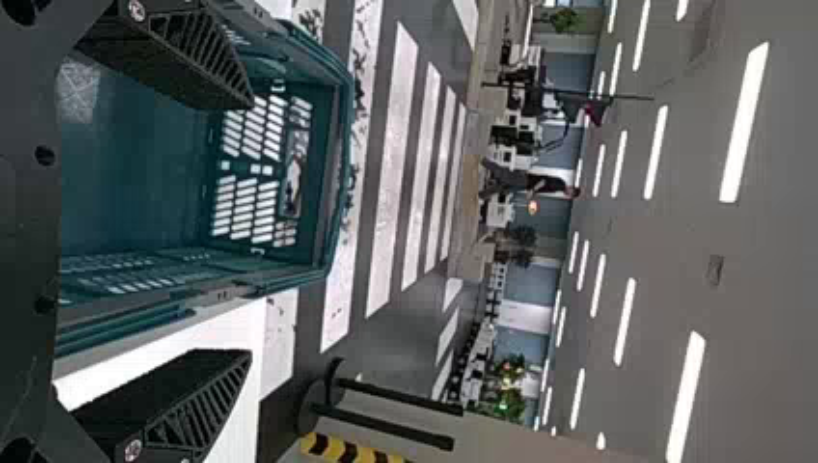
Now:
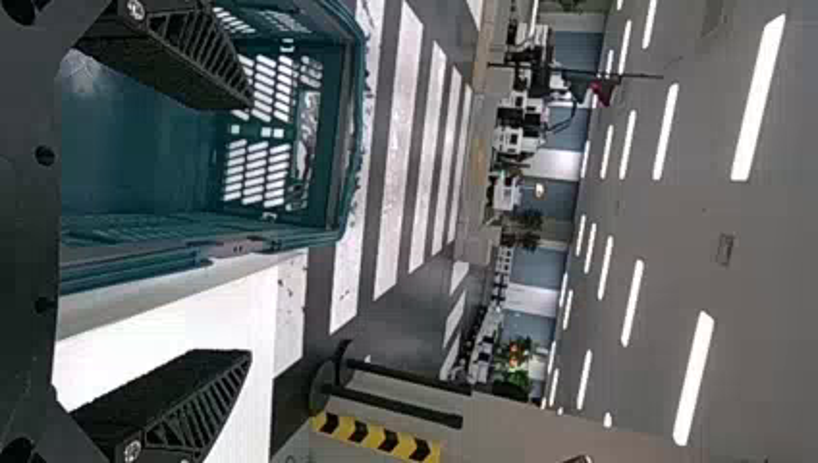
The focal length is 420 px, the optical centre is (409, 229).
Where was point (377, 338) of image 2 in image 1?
[369, 356]
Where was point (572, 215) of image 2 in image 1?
[565, 231]
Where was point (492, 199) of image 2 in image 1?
[486, 216]
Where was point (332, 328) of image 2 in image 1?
[323, 347]
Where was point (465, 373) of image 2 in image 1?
[458, 391]
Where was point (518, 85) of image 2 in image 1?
[511, 104]
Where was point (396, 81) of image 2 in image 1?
[391, 100]
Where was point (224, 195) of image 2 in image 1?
[213, 230]
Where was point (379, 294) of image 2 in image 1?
[371, 311]
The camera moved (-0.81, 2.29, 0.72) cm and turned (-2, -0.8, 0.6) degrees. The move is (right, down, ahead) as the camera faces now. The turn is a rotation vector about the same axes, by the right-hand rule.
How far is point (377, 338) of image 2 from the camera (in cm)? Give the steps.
Same point in image 1: (369, 356)
Lens distortion: small
With the camera's turn undone = (369, 356) rotated by (2, 0.8, -0.6) degrees = (377, 340)
Parallax in y = 340 − 338 = 2 px, too small to triangulate
Depth ≈ 357.9 cm
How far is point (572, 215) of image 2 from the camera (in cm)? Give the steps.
Same point in image 1: (565, 231)
Lens distortion: small
With the camera's turn undone = (565, 231) rotated by (2, 0.8, -0.6) degrees = (572, 215)
Parallax in x = 572 − 572 = 0 px, too small to triangulate
Depth ≈ 1399.6 cm
